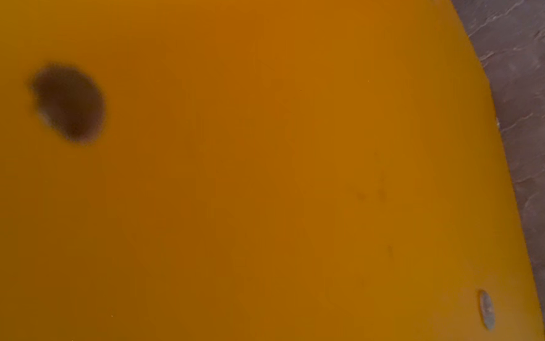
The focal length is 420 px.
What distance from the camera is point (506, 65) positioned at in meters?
0.291

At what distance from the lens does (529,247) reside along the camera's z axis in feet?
0.805

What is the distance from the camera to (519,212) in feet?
0.837

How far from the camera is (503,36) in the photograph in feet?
0.983

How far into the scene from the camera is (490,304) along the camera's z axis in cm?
13.2
